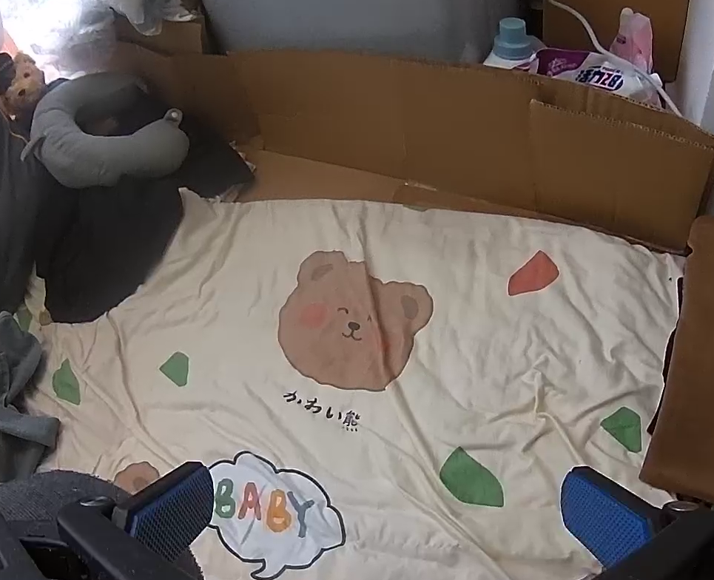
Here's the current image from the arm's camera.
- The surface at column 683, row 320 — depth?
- 48.3 cm
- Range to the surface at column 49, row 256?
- 80.4 cm
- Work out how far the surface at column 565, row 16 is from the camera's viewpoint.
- 73.1 cm
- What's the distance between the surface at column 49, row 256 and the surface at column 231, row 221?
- 31.3 cm
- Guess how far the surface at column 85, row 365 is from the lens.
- 72.2 cm
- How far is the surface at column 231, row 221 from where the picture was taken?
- 84.6 cm
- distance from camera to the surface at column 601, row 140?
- 58.5 cm
